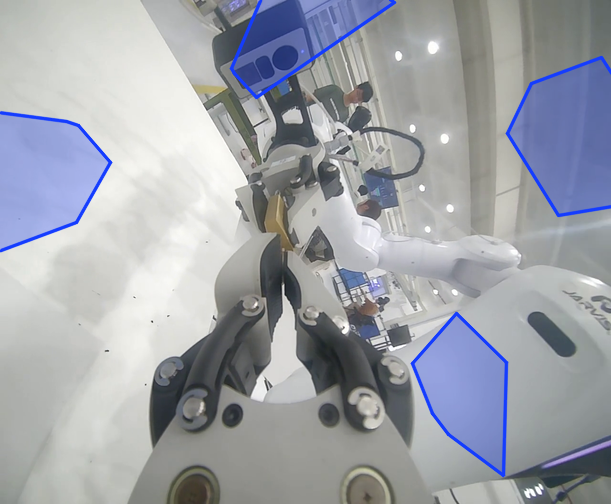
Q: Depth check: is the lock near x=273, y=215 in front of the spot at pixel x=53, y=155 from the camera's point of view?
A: Yes
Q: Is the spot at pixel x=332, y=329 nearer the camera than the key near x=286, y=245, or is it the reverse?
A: The spot at pixel x=332, y=329, it seems.
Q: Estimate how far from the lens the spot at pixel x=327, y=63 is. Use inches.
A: Estimated at 174.7 inches.
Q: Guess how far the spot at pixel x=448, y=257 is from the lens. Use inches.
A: Estimated at 19.6 inches.
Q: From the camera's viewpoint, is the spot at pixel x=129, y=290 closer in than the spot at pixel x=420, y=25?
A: Yes
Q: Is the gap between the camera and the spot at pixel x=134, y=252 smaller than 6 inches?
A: No
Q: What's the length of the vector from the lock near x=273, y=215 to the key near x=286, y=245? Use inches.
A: approx 0.8 inches
